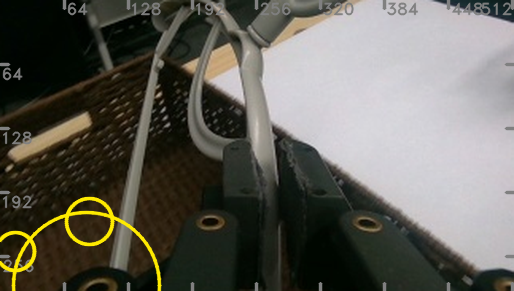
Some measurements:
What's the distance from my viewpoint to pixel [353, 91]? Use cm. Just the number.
51.5
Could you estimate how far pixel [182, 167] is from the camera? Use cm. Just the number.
39.8
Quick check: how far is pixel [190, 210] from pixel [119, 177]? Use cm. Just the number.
9.6
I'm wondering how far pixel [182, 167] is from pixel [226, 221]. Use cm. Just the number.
33.9
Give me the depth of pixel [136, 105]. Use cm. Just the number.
38.1
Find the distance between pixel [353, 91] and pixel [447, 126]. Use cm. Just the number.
13.1
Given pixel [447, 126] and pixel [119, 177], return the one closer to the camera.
pixel [119, 177]
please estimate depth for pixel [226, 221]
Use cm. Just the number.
6.9
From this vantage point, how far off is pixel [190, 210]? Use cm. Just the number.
35.7
